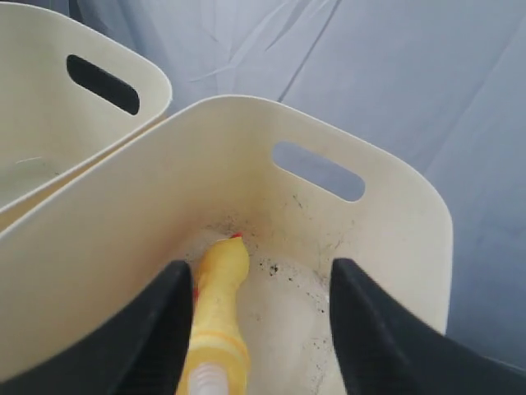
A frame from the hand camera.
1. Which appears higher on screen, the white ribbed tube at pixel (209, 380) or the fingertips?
the fingertips
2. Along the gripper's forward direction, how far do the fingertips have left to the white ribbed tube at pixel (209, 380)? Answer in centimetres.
4.9cm
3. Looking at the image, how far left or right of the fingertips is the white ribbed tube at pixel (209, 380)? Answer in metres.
left 0.026m
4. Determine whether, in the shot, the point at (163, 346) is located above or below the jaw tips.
below
